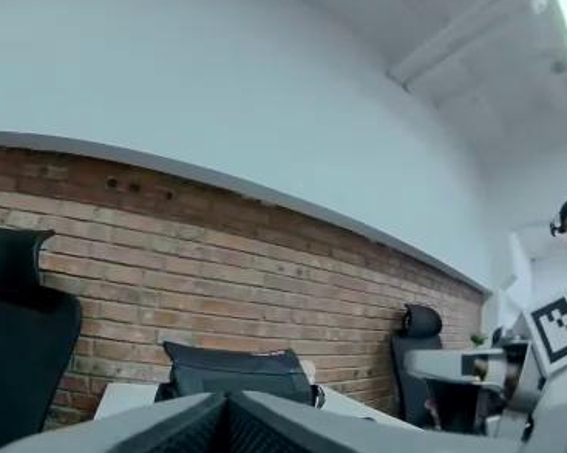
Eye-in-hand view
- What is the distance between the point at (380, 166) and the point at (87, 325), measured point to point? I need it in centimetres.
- 136.8 cm
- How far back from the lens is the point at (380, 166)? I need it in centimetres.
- 117.2 cm
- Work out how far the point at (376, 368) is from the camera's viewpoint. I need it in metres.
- 1.026 m
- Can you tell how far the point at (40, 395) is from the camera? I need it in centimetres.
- 20.0 cm
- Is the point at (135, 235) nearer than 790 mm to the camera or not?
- yes
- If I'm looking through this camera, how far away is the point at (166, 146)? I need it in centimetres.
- 61.5 cm
